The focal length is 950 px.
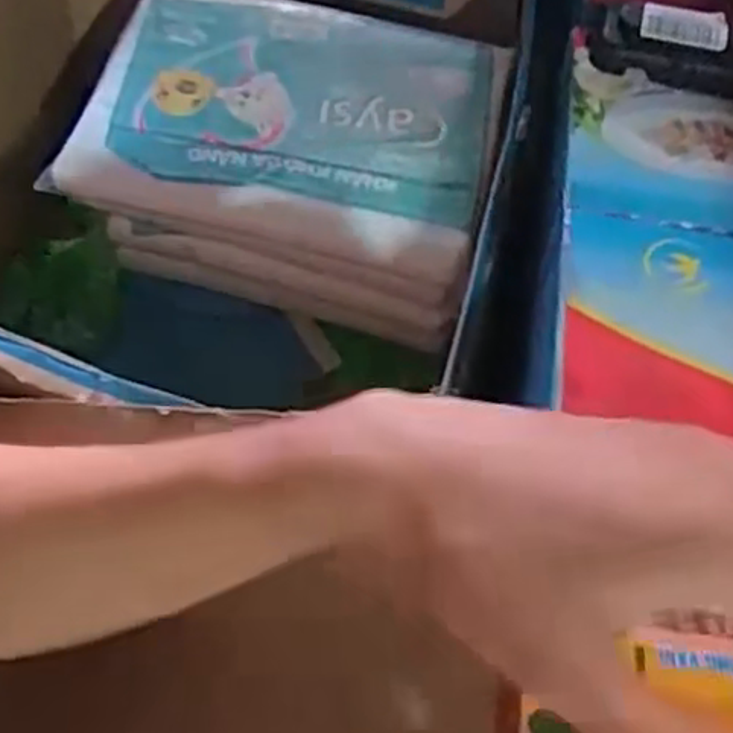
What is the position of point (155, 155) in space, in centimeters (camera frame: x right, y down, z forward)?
(-14.8, -14.8, 64.6)

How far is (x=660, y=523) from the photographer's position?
254 millimetres

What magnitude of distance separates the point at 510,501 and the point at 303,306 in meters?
0.551

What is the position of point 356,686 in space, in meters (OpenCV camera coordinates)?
(-0.004, 0.126, 0.393)

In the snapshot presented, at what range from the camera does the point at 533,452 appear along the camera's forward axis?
0.282 metres

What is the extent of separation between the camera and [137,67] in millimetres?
679

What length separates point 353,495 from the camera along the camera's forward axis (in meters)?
0.303

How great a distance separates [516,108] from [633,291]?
184mm

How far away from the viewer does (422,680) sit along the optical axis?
0.383 metres

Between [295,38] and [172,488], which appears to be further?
[295,38]

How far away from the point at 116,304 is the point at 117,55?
28.0cm

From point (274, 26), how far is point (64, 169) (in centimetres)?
19.2

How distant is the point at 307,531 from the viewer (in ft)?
1.059

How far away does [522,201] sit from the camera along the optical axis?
0.607 metres

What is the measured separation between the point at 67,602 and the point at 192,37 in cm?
46.0

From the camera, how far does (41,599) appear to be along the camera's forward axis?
1.250 ft

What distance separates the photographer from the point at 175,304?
2.890 ft

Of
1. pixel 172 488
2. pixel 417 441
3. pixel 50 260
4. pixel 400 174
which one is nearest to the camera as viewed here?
pixel 417 441

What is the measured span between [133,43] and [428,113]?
22.5 centimetres

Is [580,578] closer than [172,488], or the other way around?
[580,578]

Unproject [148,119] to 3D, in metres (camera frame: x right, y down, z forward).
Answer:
(-0.156, -0.177, 0.656)

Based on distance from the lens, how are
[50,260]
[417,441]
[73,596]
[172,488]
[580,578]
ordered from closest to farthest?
[580,578] → [417,441] → [172,488] → [73,596] → [50,260]

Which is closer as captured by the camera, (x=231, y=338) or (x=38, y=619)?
(x=38, y=619)
